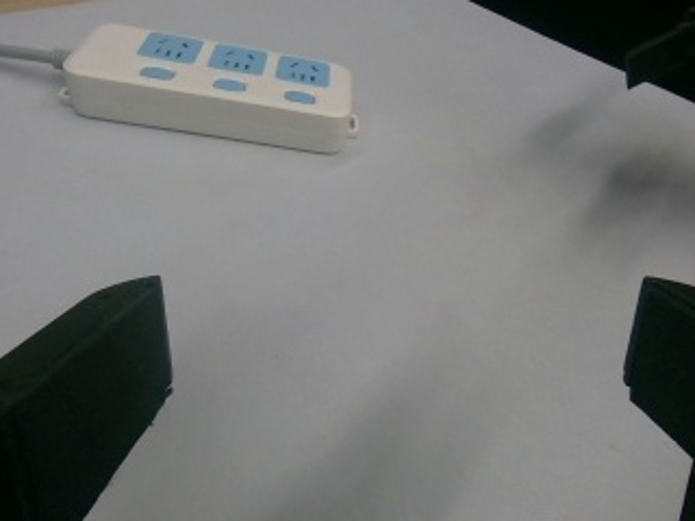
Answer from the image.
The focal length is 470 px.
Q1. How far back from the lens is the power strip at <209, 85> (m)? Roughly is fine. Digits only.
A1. 0.28

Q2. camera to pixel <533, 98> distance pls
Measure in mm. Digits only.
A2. 416

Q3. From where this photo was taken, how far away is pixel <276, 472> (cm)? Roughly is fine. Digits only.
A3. 17

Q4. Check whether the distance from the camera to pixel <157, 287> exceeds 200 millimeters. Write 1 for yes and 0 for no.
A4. 0

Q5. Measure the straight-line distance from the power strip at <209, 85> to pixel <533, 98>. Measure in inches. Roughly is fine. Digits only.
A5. 11

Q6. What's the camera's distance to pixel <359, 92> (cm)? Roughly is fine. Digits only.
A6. 37

